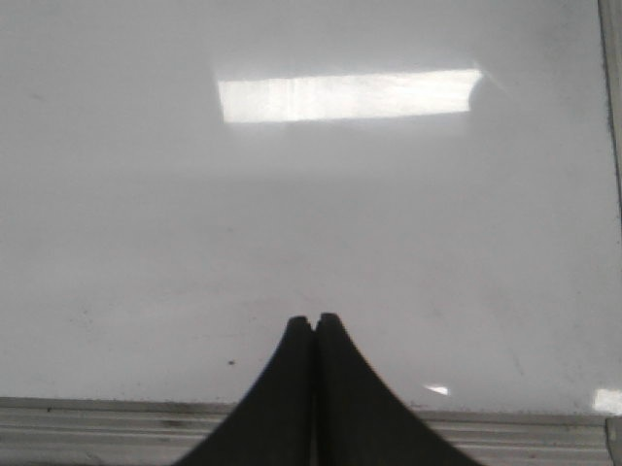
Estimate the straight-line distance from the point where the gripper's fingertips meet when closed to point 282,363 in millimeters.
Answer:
29

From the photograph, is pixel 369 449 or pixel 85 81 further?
pixel 85 81

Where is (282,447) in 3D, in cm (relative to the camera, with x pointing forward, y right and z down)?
(6.4, -0.4, 3.0)

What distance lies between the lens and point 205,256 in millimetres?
160

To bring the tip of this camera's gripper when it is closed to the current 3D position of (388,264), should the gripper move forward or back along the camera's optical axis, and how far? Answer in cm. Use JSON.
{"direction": "forward", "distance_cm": 3.8}

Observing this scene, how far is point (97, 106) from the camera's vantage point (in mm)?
167

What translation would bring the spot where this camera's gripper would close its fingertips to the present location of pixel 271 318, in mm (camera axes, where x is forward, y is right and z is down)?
(43, -15, 1)

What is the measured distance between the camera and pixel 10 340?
15.5 cm

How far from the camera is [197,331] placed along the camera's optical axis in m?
0.16

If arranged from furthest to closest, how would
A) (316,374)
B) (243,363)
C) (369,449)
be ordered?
(243,363), (316,374), (369,449)

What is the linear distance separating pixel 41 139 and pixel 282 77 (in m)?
0.09

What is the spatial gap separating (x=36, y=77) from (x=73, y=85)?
1.4cm

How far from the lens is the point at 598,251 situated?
0.15 m

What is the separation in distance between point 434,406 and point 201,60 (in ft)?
0.45

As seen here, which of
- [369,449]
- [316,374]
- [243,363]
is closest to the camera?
[369,449]

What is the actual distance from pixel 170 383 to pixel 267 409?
91 mm

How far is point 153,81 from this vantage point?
16.7 centimetres

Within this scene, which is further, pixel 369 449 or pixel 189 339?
pixel 189 339

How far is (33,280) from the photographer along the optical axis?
0.16m

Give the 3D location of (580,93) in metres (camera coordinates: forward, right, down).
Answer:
(0.159, 0.088, -0.043)

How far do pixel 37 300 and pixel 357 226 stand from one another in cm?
10.7

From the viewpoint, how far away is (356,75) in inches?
6.50

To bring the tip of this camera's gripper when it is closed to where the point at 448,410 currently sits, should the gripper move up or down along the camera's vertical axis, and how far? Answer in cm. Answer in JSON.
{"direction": "down", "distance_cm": 2.6}

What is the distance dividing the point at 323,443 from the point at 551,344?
0.296 feet

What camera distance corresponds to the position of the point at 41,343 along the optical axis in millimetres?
156

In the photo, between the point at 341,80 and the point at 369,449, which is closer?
the point at 369,449

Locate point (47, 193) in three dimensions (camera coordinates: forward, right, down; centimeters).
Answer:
(16.2, -9.0, -1.0)
